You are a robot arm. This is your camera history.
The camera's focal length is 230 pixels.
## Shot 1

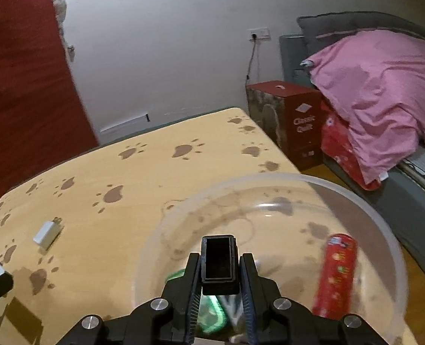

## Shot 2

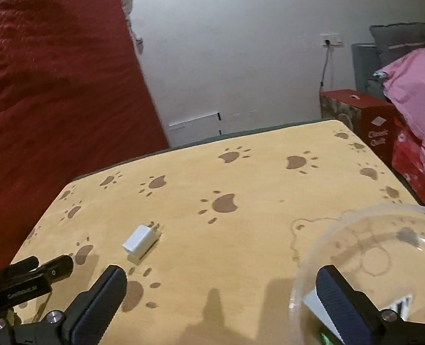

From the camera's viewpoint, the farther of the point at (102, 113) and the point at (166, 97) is the point at (166, 97).
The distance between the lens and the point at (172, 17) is 54 inches.
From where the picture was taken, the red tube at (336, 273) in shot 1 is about 5 inches away.
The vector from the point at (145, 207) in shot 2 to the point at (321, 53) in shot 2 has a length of 65 inches.
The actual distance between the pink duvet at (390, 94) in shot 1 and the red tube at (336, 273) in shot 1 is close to 40 inches.
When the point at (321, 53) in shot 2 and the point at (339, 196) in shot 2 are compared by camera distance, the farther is the point at (321, 53) in shot 2.
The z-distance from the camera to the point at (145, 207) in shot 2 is 15 inches.
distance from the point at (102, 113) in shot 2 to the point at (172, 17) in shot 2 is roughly 37 inches
